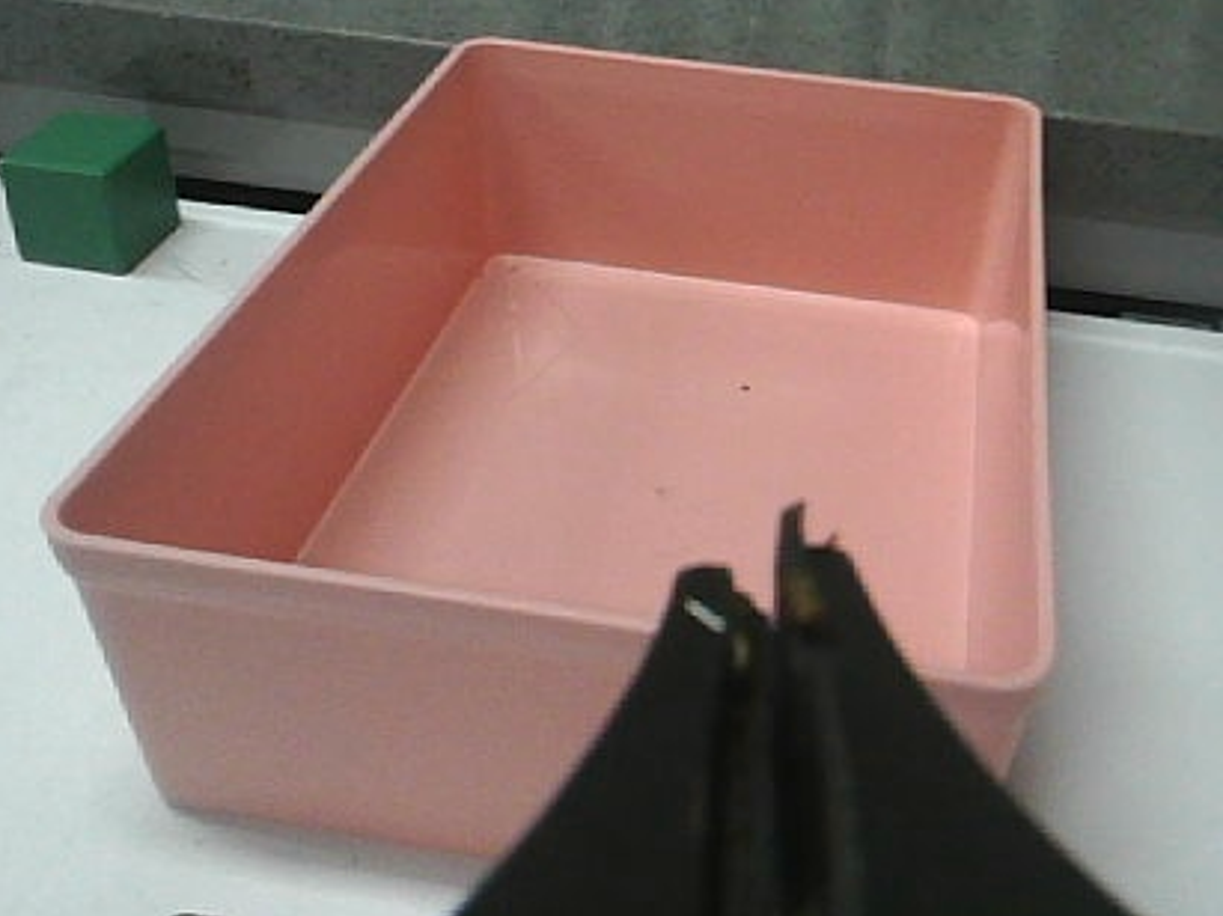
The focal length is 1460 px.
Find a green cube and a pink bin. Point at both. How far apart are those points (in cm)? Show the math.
Green cube: pixel (84, 185), depth: about 60.5 cm
Pink bin: pixel (614, 307), depth: about 61.6 cm
Offset in the image plane: about 22.2 cm
Depth offset = 61.6 - 60.5 = 1.1 cm
Distance = sqrt(offset in the image plane^2 + depth offset^2) = sqrt(22.2^2 + 1.1^2) = 22.2 cm
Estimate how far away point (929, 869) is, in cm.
7.3
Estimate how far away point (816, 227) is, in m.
0.62
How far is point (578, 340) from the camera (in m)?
0.59
